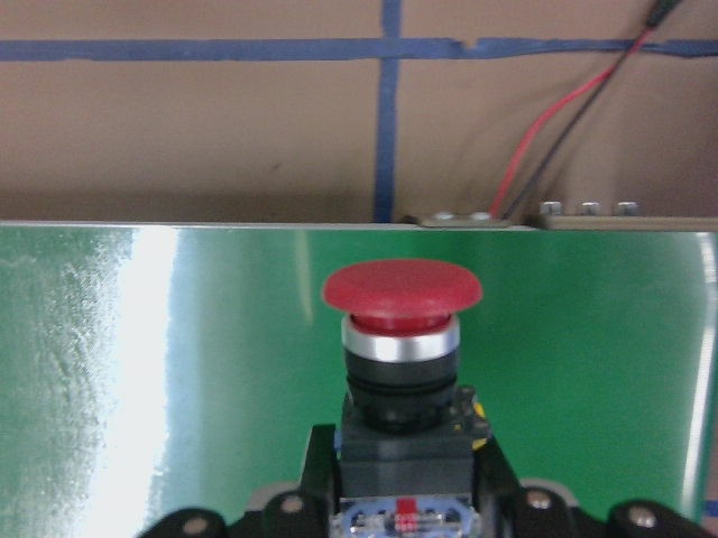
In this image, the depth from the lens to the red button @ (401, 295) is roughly 13.1 cm.
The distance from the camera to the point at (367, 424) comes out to 13.9 cm.
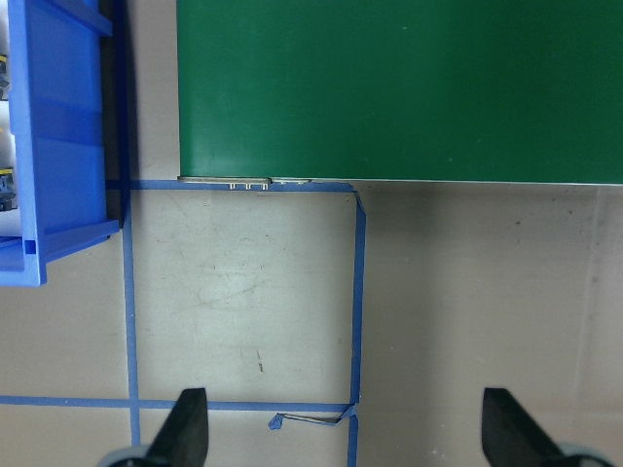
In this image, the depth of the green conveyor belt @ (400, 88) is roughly 37.5 cm.
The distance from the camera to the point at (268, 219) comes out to 46.1 cm.
